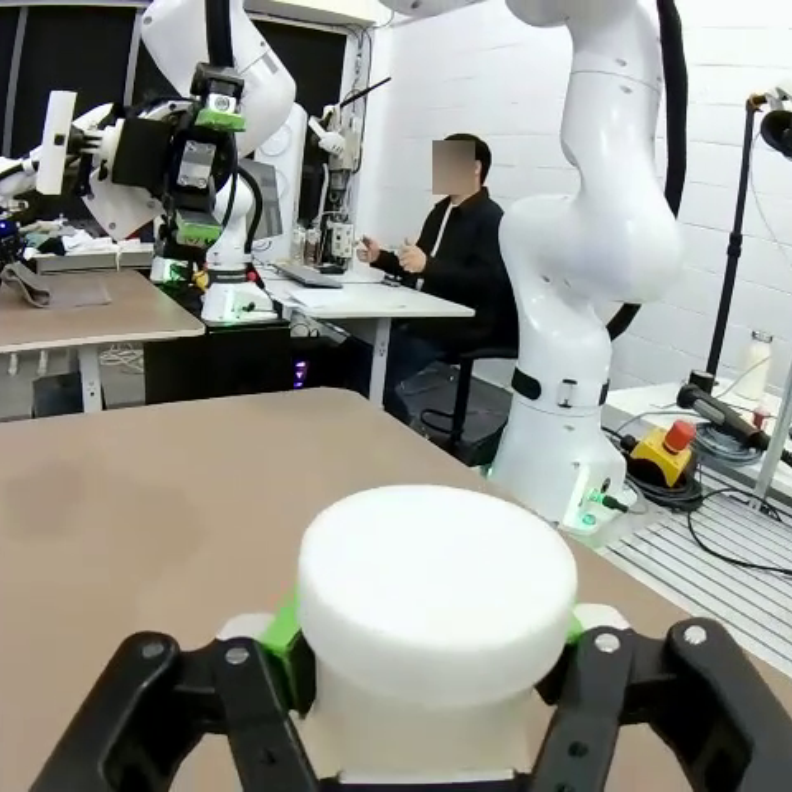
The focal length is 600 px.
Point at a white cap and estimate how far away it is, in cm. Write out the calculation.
Position in the image: (438, 589)
Edges: (299, 597), (573, 597)
Size in pixels = 573 - 299 = 274 px
Physical size ≈ 4.7 cm
Depth = focal length × physical size / size in pixels = 600 × 4.7 / 274 = 10.3 cm
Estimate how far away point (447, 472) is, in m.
0.534
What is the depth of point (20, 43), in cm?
270.4
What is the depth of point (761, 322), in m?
2.285
